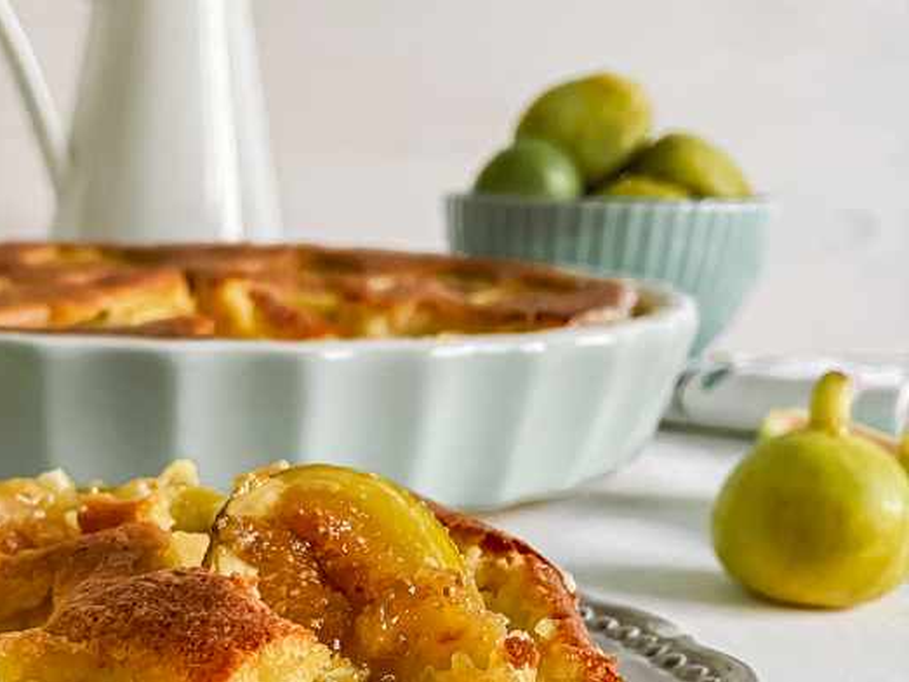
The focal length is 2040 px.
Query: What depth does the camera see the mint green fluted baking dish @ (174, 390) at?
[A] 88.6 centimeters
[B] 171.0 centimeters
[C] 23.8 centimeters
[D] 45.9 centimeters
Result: D
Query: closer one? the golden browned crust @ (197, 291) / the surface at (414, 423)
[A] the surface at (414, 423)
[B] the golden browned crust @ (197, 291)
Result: A
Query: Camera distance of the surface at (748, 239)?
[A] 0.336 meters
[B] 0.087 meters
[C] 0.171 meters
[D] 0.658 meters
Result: D
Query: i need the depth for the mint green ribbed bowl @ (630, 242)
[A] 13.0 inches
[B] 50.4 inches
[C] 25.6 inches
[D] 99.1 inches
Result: C
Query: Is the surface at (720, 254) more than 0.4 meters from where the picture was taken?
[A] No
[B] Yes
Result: B
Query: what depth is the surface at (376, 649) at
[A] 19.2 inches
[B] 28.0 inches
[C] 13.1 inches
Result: C
